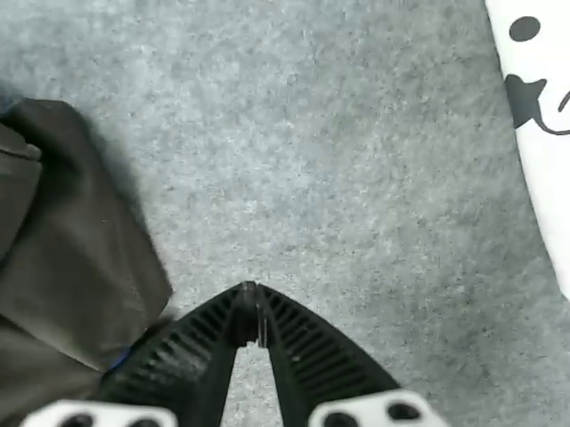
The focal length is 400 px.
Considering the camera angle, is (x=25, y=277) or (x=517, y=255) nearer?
(x=25, y=277)

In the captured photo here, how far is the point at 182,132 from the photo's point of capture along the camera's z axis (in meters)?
0.18

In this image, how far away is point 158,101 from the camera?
181 mm

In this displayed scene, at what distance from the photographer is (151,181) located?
7.56 inches

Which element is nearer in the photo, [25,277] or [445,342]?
[25,277]

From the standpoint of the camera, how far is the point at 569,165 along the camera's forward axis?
0.18 m

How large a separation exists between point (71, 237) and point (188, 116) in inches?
2.81

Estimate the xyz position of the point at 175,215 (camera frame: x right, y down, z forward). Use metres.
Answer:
(-0.049, 0.003, 0.197)

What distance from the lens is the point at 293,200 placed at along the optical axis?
194 mm

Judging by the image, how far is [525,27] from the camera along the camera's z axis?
16.5cm

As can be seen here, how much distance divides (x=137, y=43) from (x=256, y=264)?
0.377 feet

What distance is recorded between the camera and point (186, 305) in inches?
8.40

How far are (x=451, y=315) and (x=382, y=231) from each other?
6.1cm

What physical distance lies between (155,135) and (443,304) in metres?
0.17

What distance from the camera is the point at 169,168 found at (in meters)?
0.19

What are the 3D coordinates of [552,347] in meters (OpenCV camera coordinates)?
(0.150, 0.075, 0.219)

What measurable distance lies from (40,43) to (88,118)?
0.04m

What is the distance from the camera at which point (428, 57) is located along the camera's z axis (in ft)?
0.57

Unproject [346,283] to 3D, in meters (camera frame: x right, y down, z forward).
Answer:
(0.036, 0.038, 0.208)

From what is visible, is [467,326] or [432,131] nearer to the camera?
[432,131]

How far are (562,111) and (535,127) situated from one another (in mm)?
11
